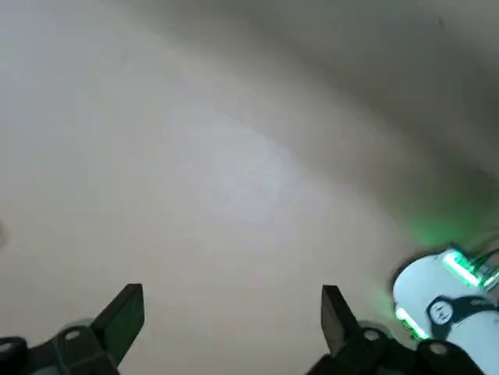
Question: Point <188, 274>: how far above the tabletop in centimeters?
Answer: 0.0cm

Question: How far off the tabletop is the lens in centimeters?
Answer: 48.9cm

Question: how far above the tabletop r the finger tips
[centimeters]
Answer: 36.5cm

